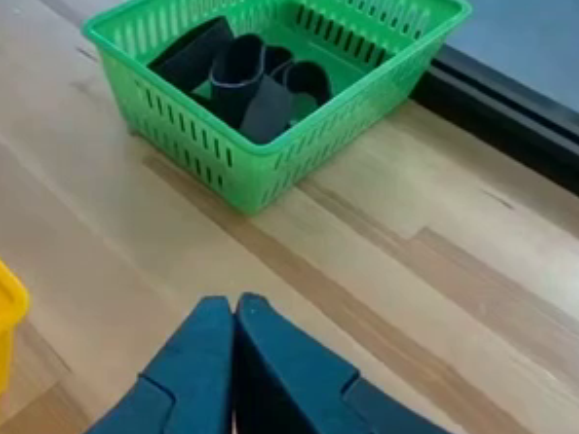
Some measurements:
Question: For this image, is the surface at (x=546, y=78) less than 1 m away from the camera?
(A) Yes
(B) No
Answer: (B) No

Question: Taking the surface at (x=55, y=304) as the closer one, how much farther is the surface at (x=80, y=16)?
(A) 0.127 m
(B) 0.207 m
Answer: (A) 0.127 m

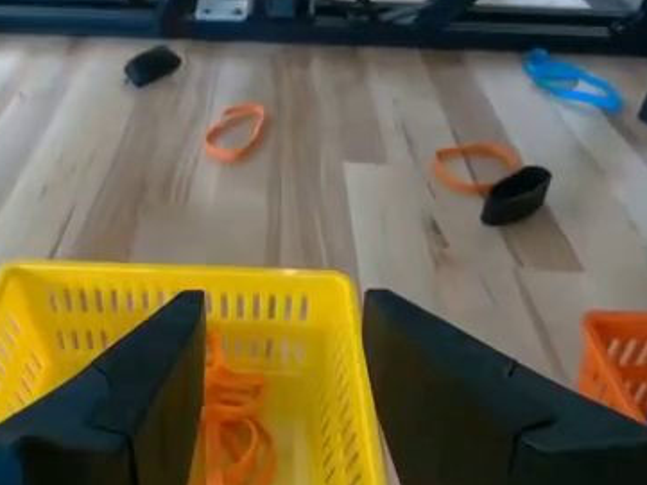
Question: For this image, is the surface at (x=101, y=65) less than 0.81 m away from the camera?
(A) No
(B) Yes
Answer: (B) Yes

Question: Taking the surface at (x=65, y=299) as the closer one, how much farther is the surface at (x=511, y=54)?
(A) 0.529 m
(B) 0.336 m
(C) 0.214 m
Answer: (B) 0.336 m

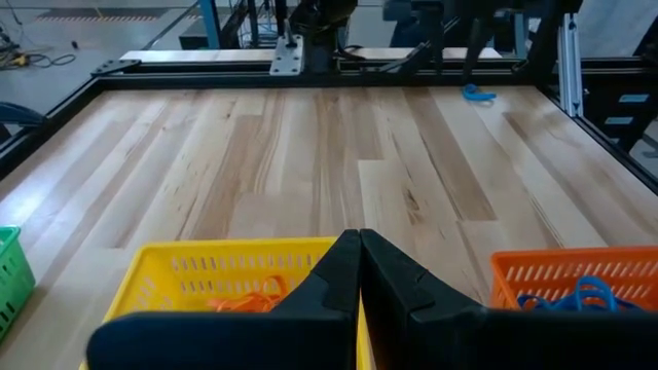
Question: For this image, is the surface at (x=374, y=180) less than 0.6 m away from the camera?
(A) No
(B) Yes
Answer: (B) Yes

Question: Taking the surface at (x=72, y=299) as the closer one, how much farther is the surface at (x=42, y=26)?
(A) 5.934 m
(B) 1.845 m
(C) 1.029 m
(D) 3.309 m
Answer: (D) 3.309 m

